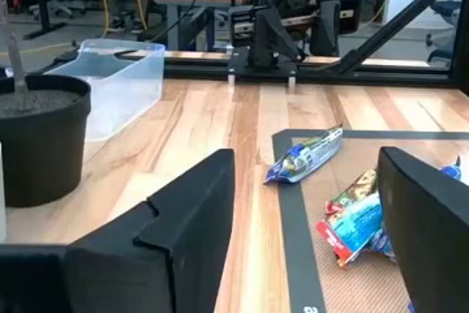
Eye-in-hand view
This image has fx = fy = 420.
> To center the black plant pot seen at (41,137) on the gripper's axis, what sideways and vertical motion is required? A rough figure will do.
The gripper should go 21 centimeters to the left and 10 centimeters down.
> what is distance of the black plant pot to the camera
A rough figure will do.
Close to 37 centimeters.
